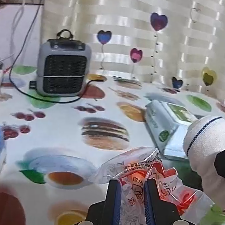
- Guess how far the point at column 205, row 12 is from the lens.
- roughly 23.3 inches
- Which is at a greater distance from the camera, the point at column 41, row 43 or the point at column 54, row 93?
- the point at column 41, row 43
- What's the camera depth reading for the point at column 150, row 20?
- roughly 25.3 inches
